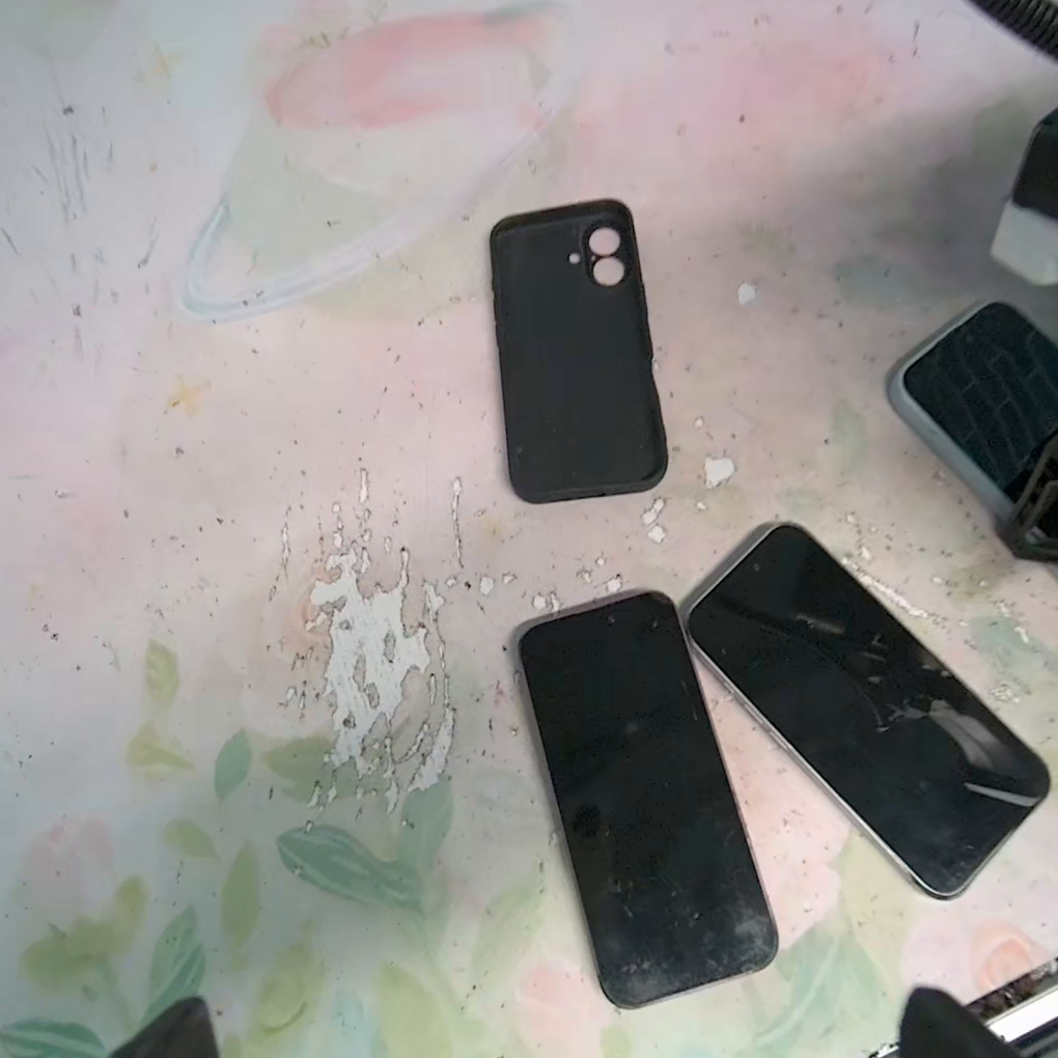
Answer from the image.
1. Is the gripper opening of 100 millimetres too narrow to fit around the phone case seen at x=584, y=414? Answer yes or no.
No.
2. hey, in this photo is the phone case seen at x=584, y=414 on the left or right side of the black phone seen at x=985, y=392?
Left.
